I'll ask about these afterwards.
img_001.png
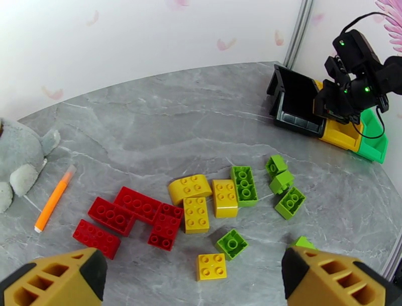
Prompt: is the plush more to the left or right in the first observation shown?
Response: Left.

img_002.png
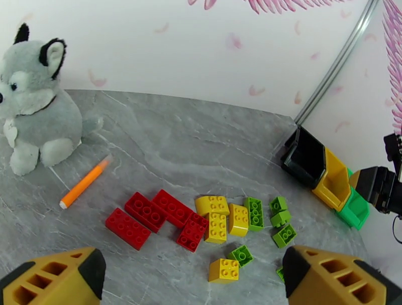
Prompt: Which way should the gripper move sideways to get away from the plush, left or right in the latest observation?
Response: Right.

